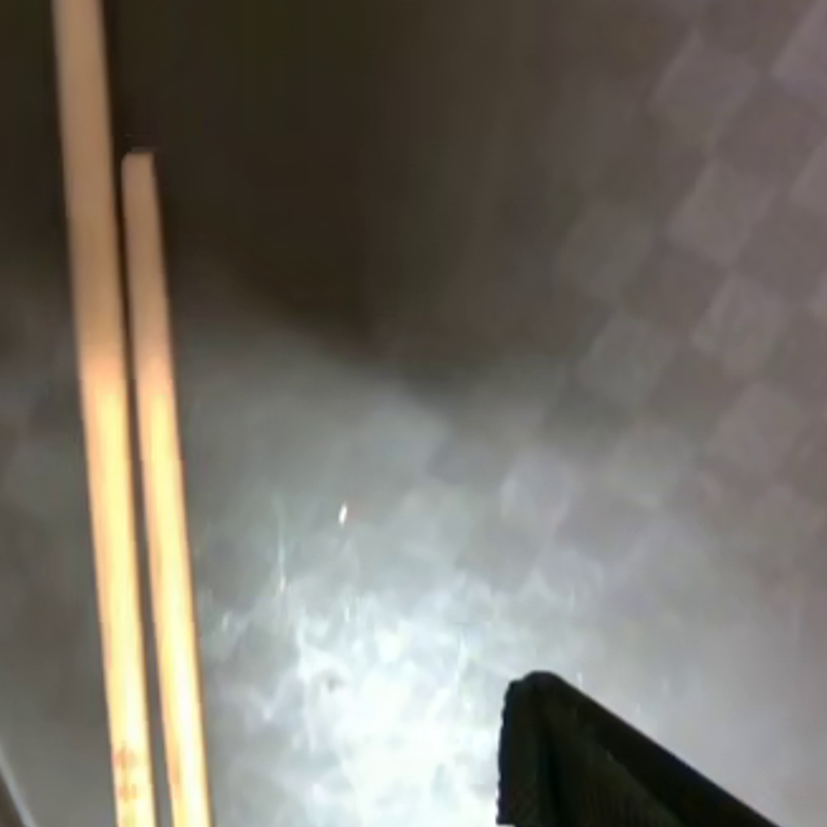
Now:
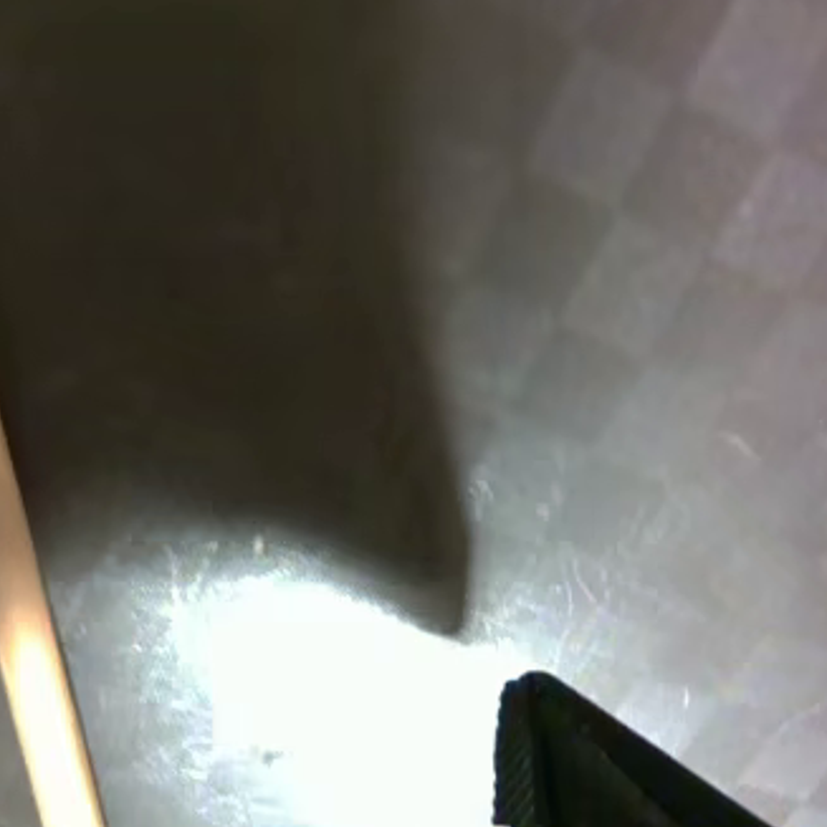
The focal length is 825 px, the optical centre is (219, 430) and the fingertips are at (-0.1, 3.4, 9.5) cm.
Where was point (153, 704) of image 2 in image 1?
[256, 627]
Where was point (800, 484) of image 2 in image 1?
[760, 520]
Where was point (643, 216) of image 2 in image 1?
[636, 310]
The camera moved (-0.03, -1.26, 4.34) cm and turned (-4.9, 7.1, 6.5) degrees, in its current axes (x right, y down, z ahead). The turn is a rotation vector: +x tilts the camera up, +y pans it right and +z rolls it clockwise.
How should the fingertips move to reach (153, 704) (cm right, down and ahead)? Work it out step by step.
In image 1: (256, 627)
Lens distortion: small
Corrected for the turn = (256, 627) rotated by (4.9, -7.1, -6.5) degrees = (172, 554)
Parallax in y = 554 − 704 = -150 px
Pixels from centre = 554 − 430 = 124 px
Depth = (focal length × move down − pixels from centre × move ahead) ÷ parallax = (825 × (-1.26) − 124 × 4.34) ÷ (-150) = (-1039.5 − 538.16) ÷ (-150) = -1577.66 ÷ (-150) = 10.5 cm
Right of the camera = (x − centre x) × depth ÷ focal length = (153 − 219) × 10.5 ÷ 825 = -0.8 cm
Down from the camera = (y − centre y) × depth ÷ focal length = (704 − 430) × 10.5 ÷ 825 = 3.5 cm
From the fingertips = (right, down, depth) − fingertips = (-0.8, 3.5, 10.5) − (-0.1, 3.4, 9.5) = (-0.7, 0.1, 1.0) cm
Would the fingertips close on that exact spot? maybe
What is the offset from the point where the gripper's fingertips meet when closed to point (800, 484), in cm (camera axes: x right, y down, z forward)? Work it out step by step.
In image 1: (760, 520)
Lens distortion: small
Corrected for the turn = (760, 520) rotated by (4.9, -7.1, -6.5) degrees = (625, 394)
Parallax in x = 625 − 800 = -175 px
Pixels from centre = 625 − 219 = 406 px
Depth = (focal length × move right − pixels from centre × move ahead) ÷ parallax = (825 × (-0.03) − 406 × 4.34) ÷ (-175) = (-24.75 − 1762.04) ÷ (-175) = -1786.79 ÷ (-175) = 10.2 cm
Right of the camera = (x − centre x) × depth ÷ focal length = (800 − 219) × 10.2 ÷ 825 = 7.2 cm
Down from the camera = (y − centre y) × depth ÷ focal length = (484 − 430) × 10.2 ÷ 825 = 0.7 cm
From the fingertips = (right, down, depth) − fingertips = (7.2, 0.7, 10.2) − (-0.1, 3.4, 9.5) = (7.3, -2.7, 0.7) cm
Would the fingertips close on that exact spot? no
